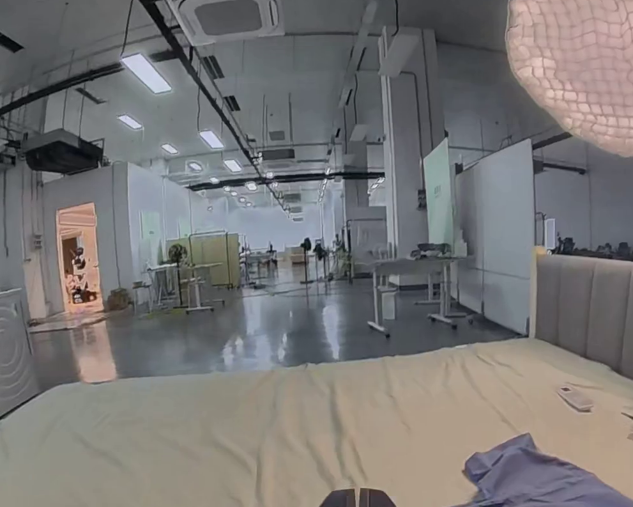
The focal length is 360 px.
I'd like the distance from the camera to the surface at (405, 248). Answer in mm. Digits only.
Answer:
6472
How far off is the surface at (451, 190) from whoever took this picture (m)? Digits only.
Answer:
4.070
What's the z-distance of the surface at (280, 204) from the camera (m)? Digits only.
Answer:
7.961
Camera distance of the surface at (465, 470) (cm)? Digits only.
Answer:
52.5
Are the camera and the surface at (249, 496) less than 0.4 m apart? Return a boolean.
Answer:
False
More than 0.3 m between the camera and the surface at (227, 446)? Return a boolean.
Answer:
True
